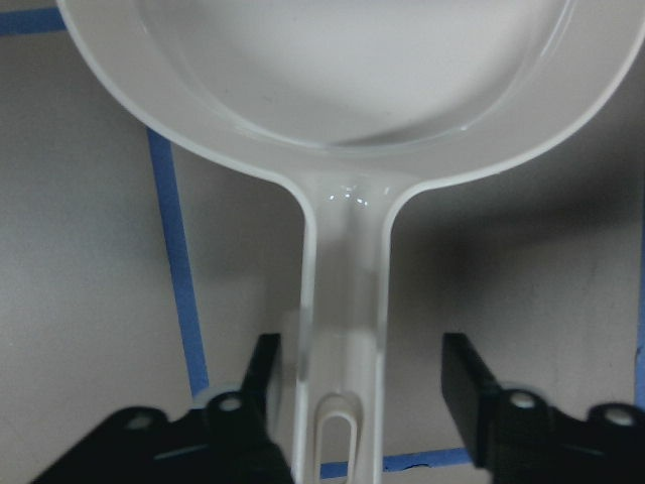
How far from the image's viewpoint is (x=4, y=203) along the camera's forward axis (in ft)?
0.72

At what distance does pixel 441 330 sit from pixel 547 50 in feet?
0.46

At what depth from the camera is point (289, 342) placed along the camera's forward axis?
0.24m

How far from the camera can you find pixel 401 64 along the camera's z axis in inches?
8.24

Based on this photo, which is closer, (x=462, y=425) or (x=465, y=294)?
(x=462, y=425)

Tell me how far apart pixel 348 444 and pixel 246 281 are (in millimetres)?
104

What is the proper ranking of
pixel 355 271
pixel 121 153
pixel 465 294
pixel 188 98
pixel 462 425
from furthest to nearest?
pixel 465 294 > pixel 121 153 > pixel 188 98 > pixel 355 271 > pixel 462 425

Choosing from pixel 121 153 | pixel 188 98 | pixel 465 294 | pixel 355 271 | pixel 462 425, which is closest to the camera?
pixel 462 425

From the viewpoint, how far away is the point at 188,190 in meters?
0.22

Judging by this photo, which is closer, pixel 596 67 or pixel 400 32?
pixel 596 67

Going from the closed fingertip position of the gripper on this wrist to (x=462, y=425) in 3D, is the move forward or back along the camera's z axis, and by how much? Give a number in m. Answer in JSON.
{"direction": "back", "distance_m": 0.022}

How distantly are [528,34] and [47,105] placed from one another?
0.713ft

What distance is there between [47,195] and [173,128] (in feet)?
0.32

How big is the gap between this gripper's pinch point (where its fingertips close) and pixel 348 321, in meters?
0.01

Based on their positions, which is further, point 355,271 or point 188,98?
point 188,98

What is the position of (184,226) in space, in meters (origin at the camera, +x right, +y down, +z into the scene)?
(-0.070, -0.007, 0.227)

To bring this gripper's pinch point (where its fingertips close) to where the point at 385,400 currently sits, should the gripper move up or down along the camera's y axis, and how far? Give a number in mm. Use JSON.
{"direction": "down", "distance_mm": 46}

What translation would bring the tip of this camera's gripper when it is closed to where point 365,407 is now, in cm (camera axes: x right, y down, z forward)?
(0.1, 2.1, 0.8)

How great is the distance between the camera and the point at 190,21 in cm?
19.7

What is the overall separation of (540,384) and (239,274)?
0.556 ft

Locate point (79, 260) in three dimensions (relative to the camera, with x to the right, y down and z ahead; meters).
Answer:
(-0.122, 0.010, 0.228)

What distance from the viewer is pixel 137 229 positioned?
226mm

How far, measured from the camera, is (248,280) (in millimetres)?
233

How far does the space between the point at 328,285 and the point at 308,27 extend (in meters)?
0.11

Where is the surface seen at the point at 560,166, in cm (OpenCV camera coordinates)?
(11.2, -3.6, 22.9)

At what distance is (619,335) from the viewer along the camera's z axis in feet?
0.81

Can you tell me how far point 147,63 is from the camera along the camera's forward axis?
7.19 inches
